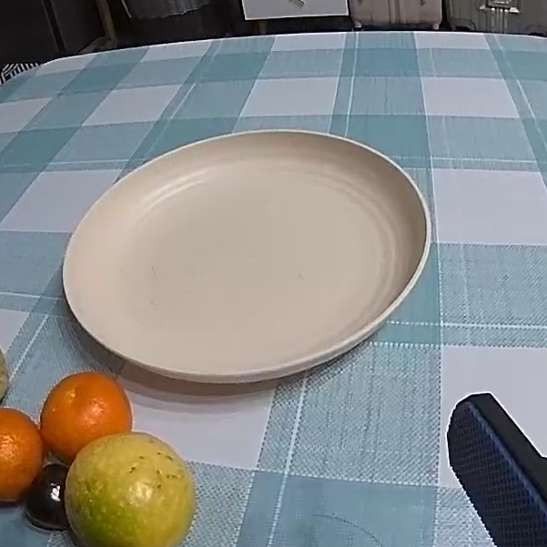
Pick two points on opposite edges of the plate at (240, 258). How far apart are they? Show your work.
Actual size: about 20.2 cm
Edges: (67, 297), (428, 217)
Apparent size = sqrt((428 - 67)^2 + (297 - 217)^2) = 370 px
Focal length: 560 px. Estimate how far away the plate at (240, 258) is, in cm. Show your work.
Distance from the camera = focal length * actual size / apparent size = 560 * 20.2 / 370 = 30.6 cm
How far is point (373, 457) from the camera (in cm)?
22.0
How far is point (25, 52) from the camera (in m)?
2.12
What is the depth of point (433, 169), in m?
0.37
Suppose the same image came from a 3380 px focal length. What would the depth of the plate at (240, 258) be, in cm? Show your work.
Distance from the camera = focal length * actual size / apparent size = 3380 * 20.2 / 370 = 184.5 cm
